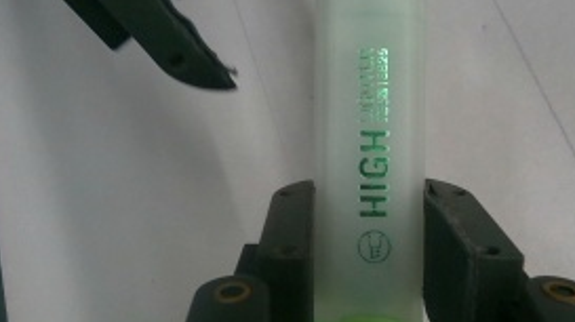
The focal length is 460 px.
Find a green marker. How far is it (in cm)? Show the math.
Position in the image: (369, 78)
Edge pixels: (316, 204), (420, 204)
Span in pixels = 420 - 316 = 104 px
Actual span ≈ 1.9 cm
Distance = focal length · actual span / span in pixels = 460 · 1.9 / 104 = 8.4 cm
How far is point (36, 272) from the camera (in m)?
0.158
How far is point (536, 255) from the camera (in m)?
0.145
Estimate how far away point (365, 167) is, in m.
0.084
